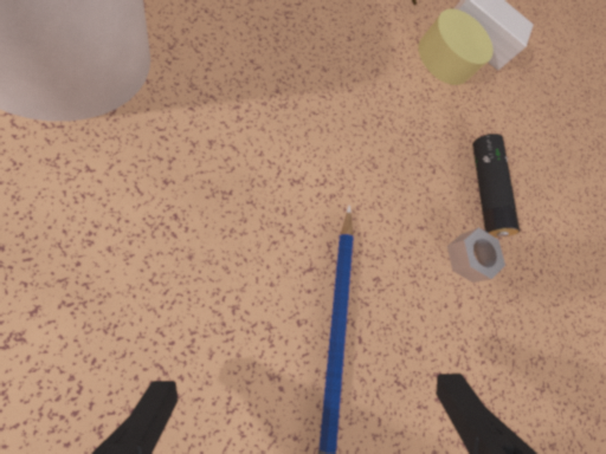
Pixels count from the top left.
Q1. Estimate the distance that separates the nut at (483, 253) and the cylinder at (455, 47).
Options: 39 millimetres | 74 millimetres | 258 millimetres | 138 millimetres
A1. 138 millimetres

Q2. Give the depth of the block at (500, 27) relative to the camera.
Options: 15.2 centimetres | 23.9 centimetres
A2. 23.9 centimetres

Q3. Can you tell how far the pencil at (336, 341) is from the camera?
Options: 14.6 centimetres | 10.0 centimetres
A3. 14.6 centimetres

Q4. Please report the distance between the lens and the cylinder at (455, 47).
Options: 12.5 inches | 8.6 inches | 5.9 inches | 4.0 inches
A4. 8.6 inches

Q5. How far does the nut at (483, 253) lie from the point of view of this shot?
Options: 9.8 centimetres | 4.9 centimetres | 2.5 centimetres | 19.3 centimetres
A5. 19.3 centimetres

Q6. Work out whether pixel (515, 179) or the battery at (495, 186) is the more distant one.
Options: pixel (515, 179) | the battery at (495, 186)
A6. pixel (515, 179)

